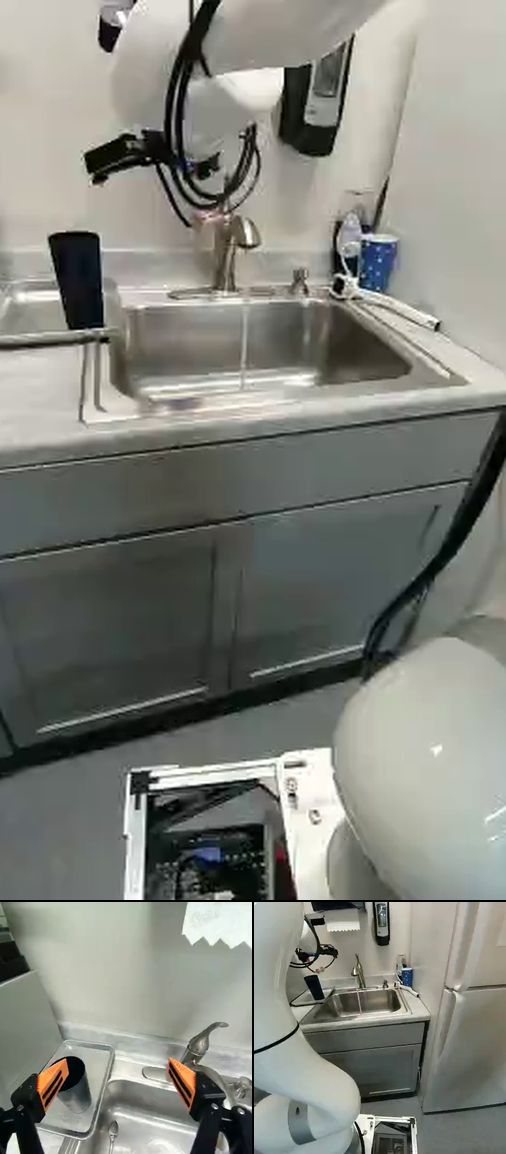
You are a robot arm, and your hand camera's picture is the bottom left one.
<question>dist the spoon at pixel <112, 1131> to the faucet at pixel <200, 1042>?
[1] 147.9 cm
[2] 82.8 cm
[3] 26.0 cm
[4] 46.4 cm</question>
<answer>4</answer>
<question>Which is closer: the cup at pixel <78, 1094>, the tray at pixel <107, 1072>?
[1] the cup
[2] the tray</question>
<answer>1</answer>
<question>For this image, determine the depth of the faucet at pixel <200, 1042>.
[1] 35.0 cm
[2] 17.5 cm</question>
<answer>1</answer>
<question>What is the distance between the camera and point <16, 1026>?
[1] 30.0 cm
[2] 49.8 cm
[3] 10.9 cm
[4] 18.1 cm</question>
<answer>1</answer>
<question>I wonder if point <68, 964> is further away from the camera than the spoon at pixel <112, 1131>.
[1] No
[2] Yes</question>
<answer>1</answer>
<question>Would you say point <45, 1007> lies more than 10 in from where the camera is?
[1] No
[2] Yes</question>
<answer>2</answer>
